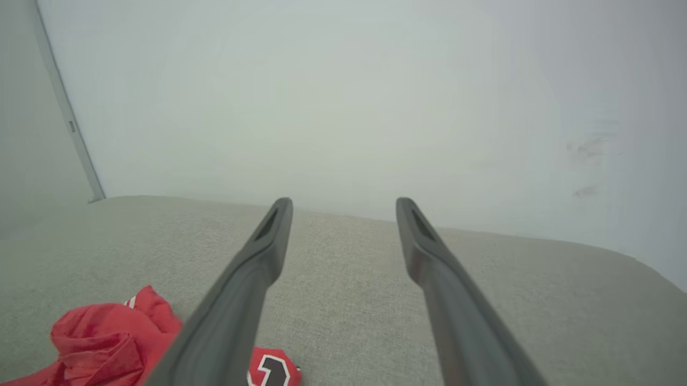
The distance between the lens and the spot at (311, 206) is 721 mm.
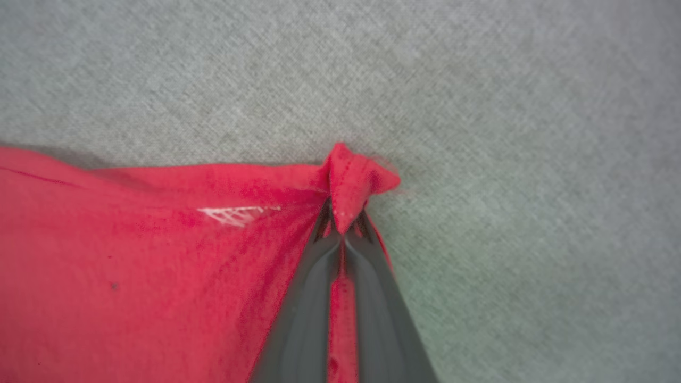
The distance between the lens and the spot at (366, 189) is 88 mm.
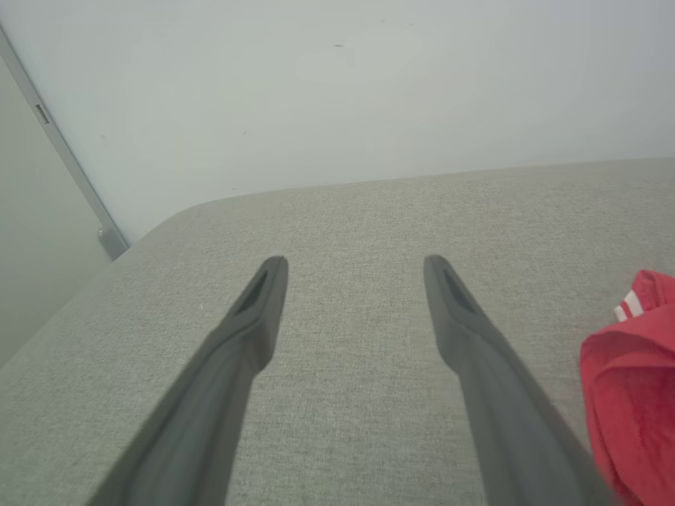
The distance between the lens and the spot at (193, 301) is 315 mm.
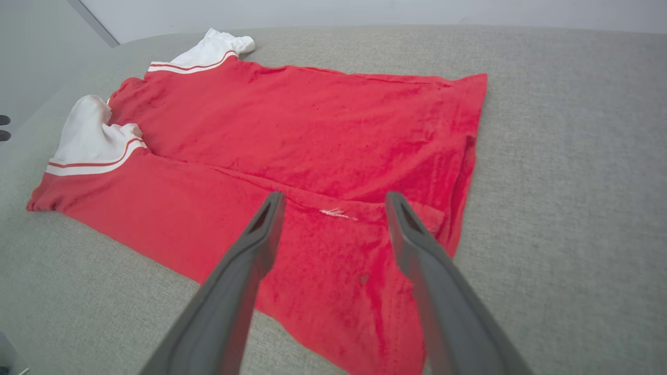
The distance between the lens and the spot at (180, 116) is 293 mm.
